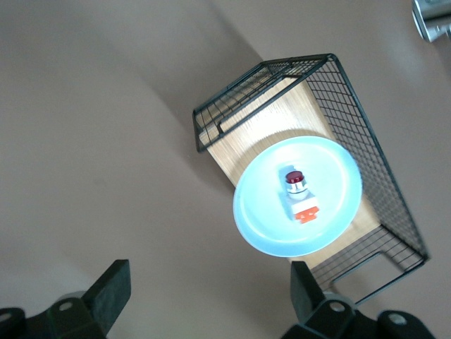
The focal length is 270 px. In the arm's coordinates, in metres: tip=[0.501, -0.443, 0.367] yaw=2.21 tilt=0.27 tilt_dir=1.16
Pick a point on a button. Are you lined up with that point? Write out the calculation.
Button: pixel (298, 195)
Where the gripper would land: (194, 144)
Error right in the image ≈ 0.132 m
Error up in the image ≈ -0.037 m
Image right, in the arm's axes = (cos(yaw), sin(yaw)) = (cos(2.21), sin(2.21)) = (-0.597, 0.803)
Image up, in the arm's axes = (-sin(yaw), cos(yaw)) = (-0.803, -0.597)
Move = error right · image right + error up · image up = 0.132 · (-0.597, 0.803) + (-0.037) · (-0.803, -0.597) = (-0.049, 0.128) m
Goal = tip + move = (0.501, -0.443) + (-0.049, 0.128) = (0.452, -0.315) m
Length of the move = √((-0.049)² + 0.128²) = 0.137 m
Lined up (within 0.02 m)? 0.137 ≥ 0.02, so no
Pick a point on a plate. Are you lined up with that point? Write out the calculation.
Plate: pixel (256, 205)
Where the gripper would land: (194, 144)
Error right in the image ≈ 0.082 m
Error up in the image ≈ -0.059 m
Image right, in the arm's axes = (cos(yaw), sin(yaw)) = (cos(2.21), sin(2.21)) = (-0.597, 0.803)
Image up, in the arm's axes = (-sin(yaw), cos(yaw)) = (-0.803, -0.597)
Move = error right · image right + error up · image up = 0.082 · (-0.597, 0.803) + (-0.059) · (-0.803, -0.597) = (-0.002, 0.101) m
Goal = tip + move = (0.501, -0.443) + (-0.002, 0.101) = (0.499, -0.342) m
Length of the move = √((-0.002)² + 0.101²) = 0.101 m
Lined up (within 0.02 m)? 0.101 ≥ 0.02, so no
